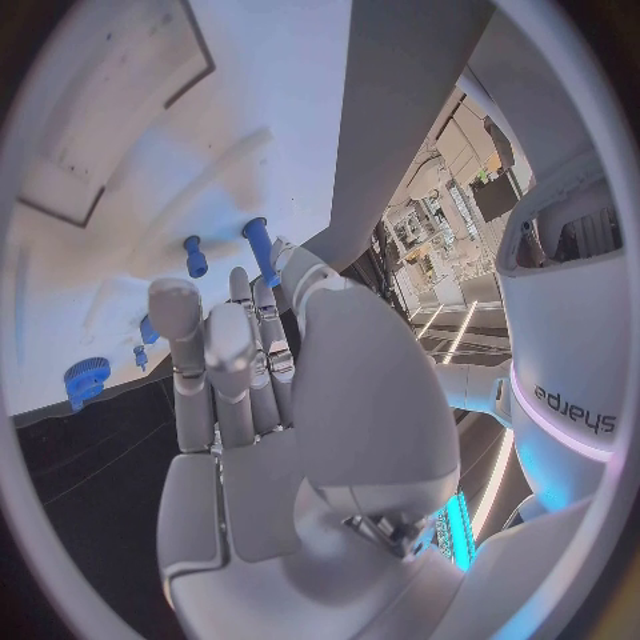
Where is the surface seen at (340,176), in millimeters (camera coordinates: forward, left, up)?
(158, -27, 114)

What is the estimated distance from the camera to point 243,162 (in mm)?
83

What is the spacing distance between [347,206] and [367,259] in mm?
528

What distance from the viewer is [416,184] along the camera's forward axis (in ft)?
6.493

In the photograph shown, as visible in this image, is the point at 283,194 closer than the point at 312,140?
No

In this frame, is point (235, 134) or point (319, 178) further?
point (319, 178)

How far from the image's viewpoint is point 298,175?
0.122 m

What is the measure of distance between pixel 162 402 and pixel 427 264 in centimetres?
388.1

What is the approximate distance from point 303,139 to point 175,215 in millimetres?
88

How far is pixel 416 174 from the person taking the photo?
1.810m

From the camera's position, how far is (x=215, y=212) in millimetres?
99

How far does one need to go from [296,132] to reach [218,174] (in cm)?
5.1

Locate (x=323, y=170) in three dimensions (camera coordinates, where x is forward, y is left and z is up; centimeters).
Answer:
(13.5, -0.8, 10.3)

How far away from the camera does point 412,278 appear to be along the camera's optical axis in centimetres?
305.8

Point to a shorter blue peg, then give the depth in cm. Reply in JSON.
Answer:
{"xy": [195, 252], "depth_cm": 9.9}

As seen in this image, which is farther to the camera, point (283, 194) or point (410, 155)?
point (410, 155)

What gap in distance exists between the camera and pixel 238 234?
0.133 metres

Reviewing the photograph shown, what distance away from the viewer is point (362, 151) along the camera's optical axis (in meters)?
0.138
